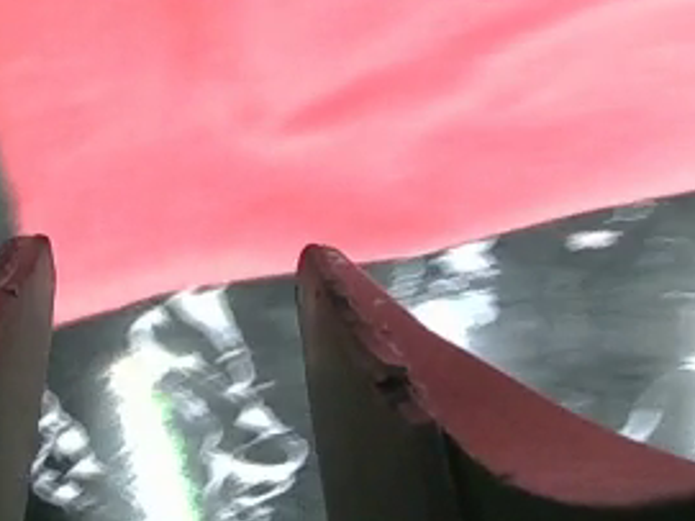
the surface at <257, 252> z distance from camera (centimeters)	24.2
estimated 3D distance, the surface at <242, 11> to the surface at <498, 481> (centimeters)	15.4
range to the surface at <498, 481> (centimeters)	6.6
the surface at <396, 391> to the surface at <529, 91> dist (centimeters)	14.5
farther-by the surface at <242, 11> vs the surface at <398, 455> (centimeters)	11.3
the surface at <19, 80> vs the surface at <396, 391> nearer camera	surface at <396, 391>
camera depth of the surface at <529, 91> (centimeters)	22.5
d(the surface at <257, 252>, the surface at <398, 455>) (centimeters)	15.6
